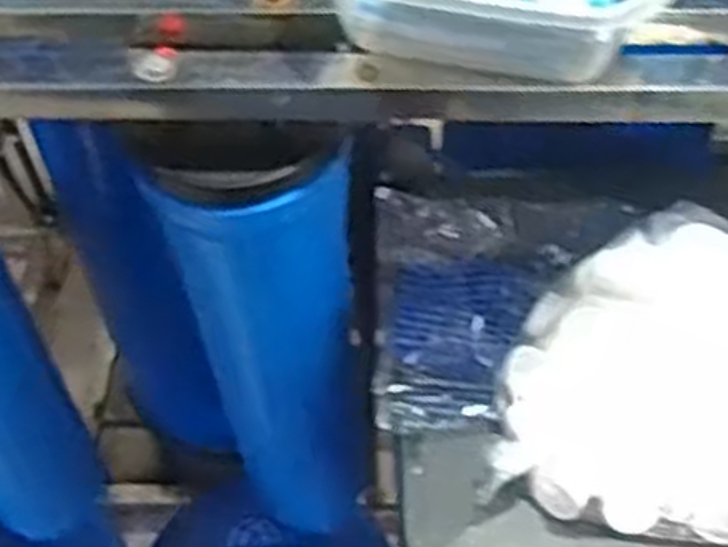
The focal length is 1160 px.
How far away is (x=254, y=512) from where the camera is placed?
104.8 centimetres

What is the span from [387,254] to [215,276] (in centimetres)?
13.8

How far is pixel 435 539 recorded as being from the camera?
28.07 inches

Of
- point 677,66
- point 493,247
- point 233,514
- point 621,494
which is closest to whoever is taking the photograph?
point 677,66

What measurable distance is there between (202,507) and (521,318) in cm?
47.9

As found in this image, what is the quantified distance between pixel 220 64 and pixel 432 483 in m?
0.291

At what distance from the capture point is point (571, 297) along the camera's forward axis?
72.3cm

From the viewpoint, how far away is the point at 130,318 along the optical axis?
1264 millimetres

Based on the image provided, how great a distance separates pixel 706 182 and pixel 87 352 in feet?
3.426

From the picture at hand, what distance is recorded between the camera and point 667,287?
722mm

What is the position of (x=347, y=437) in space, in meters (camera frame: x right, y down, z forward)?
(-0.014, 0.139, 1.007)

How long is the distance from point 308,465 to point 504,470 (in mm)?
351

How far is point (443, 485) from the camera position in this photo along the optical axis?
71.8 cm

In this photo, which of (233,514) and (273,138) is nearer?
(273,138)

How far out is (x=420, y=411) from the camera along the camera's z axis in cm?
73.0

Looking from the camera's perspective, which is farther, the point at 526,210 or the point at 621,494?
the point at 526,210

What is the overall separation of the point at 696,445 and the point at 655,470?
3.0cm

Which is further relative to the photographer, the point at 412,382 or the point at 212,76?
the point at 412,382

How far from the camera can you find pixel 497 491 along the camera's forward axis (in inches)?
27.67

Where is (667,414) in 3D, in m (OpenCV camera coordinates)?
(0.182, 0.084, 0.695)

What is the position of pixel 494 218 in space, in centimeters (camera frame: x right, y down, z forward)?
(9.1, -3.8, 81.0)

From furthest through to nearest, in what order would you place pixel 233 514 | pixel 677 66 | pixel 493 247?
pixel 233 514 > pixel 493 247 > pixel 677 66

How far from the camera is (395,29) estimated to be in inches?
22.55
